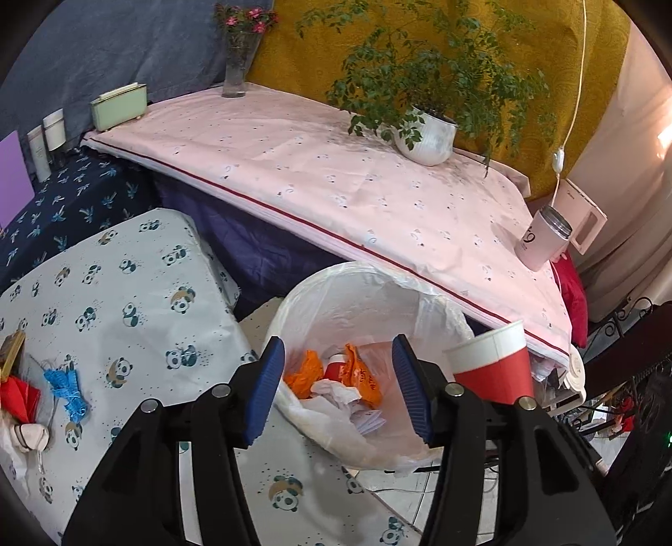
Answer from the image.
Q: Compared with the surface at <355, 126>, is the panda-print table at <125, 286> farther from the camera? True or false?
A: False
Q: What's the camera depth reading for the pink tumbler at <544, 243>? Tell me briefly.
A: 38.4 centimeters.
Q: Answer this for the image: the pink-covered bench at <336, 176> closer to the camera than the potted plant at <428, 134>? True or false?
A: True
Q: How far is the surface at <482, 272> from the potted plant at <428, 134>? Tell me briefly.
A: roughly 37.8 centimeters
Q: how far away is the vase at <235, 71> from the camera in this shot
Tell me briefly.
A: Roughly 70.6 centimeters.
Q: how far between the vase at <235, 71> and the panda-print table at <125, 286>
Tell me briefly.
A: It comes to 91.8 centimeters.
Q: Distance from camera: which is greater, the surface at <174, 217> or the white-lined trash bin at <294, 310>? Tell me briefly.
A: The surface at <174, 217> is deeper.
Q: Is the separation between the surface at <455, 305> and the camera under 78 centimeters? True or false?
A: True
